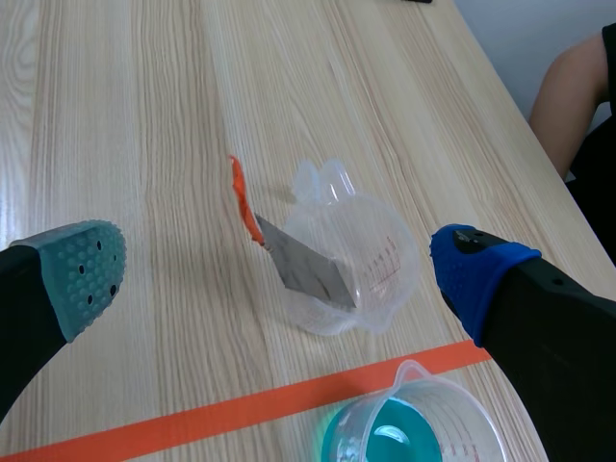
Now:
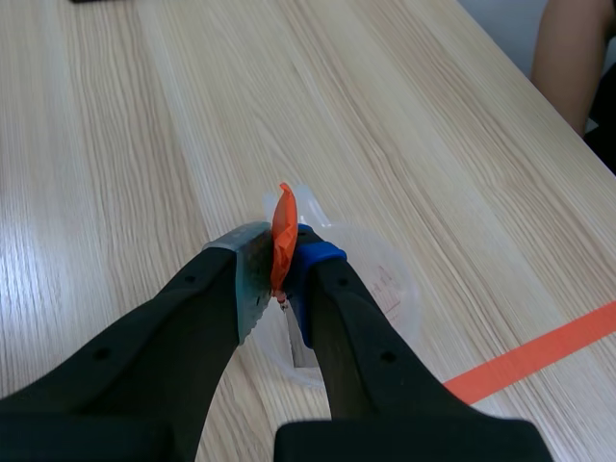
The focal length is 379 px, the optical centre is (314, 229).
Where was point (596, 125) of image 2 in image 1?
[574, 178]
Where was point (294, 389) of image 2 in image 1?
[294, 332]
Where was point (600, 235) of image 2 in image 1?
[563, 260]
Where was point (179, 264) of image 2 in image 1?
[208, 210]
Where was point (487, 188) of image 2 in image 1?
[478, 202]
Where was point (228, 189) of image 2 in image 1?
[259, 156]
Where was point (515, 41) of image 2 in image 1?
[519, 90]
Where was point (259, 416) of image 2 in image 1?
[260, 349]
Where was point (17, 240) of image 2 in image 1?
[66, 160]
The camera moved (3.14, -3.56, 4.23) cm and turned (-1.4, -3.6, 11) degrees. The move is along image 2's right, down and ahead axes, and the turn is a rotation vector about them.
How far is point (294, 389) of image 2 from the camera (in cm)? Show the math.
Match in image 1: (294, 332)
Lens distortion: small
With the camera's turn undone = (294, 332) rotated by (1.4, 3.6, -11) degrees = (337, 322)
Shift in y = 322 - 389 = -67 px
Pixels from centre = 322 - 229 = 93 px
Depth = (focal length * move down - pixels from centre * move ahead) / shift = (379 * (-3.56) - 93 * 4.23) / (-67) = (-1349.24 - 393.39) / (-67) = -1742.63 / (-67) = 26.0 cm
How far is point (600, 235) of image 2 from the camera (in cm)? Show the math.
Match in image 1: (563, 260)
Lens distortion: small
With the camera's turn undone = (563, 260) rotated by (1.4, 3.6, -11) degrees = (599, 199)
Shift in y = 199 - 235 = -36 px
Pixels from centre = 199 - 229 = -30 px
Depth = (focal length * move down - pixels from centre * move ahead) / shift = (379 * (-3.56) - (-30) * 4.23) / (-36) = (-1349.24 - (-126.9)) / (-36) = -1222.34 / (-36) = 34.0 cm
